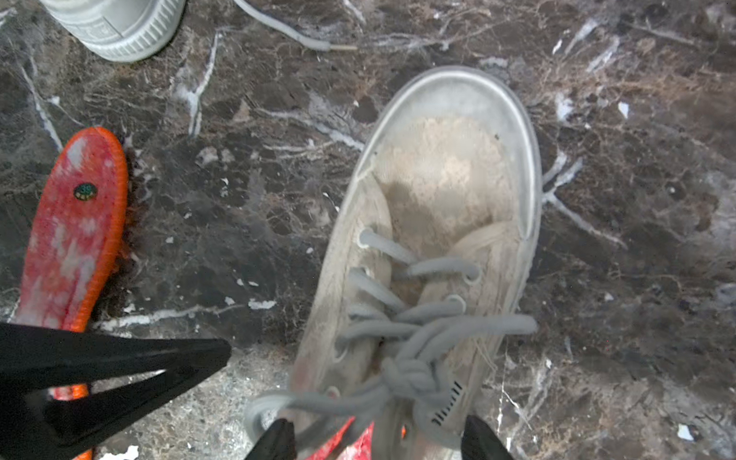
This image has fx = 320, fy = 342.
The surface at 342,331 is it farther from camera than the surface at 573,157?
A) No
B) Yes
A
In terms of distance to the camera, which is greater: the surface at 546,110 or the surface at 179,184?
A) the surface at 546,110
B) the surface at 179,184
B
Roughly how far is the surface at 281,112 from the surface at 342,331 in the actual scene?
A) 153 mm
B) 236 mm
A
